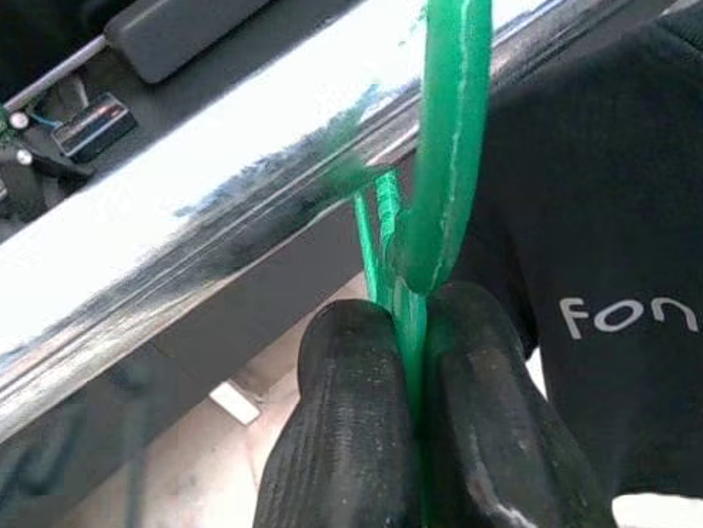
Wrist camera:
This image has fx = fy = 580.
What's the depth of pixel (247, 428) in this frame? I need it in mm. 1089 millimetres
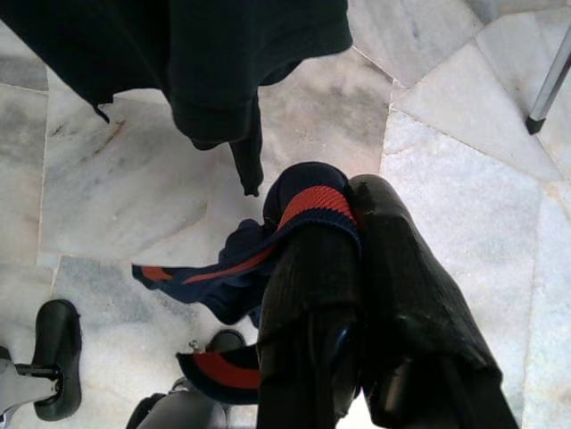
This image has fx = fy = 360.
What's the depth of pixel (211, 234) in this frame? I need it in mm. 661 millimetres
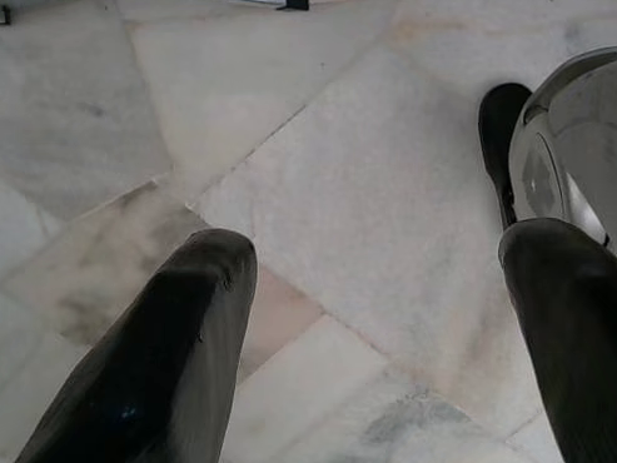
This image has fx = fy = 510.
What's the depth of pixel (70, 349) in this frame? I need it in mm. 815 millimetres
